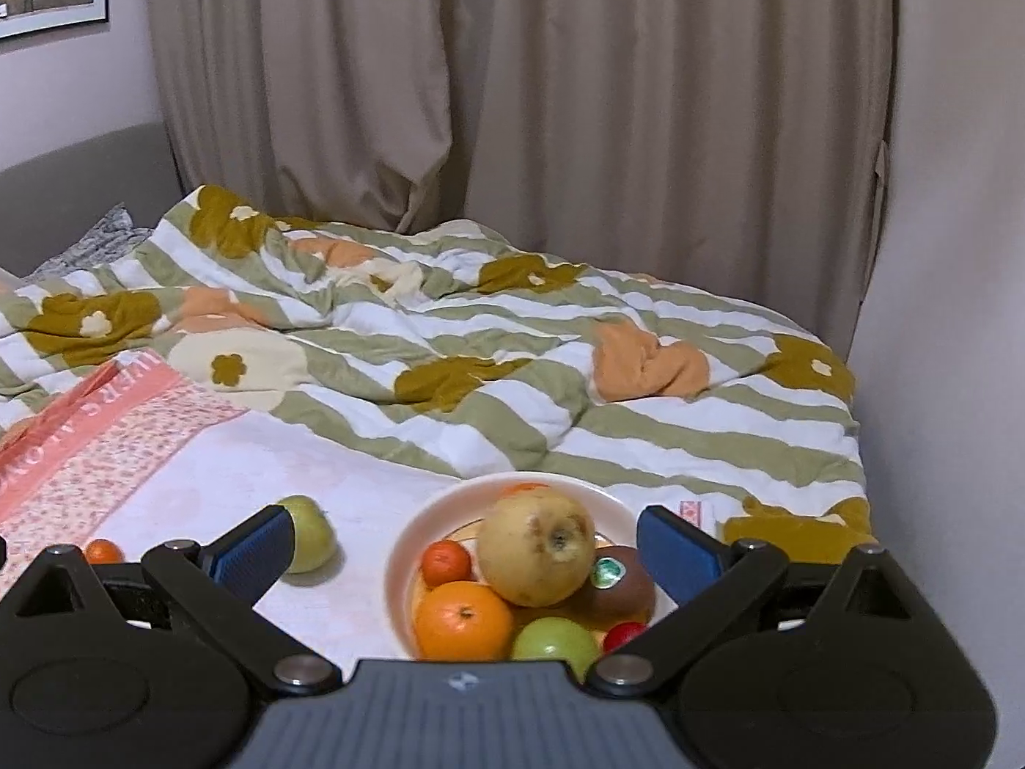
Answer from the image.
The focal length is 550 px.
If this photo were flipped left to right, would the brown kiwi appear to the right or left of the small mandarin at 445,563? Left.
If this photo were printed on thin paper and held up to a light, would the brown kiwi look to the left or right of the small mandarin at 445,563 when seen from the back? Left.
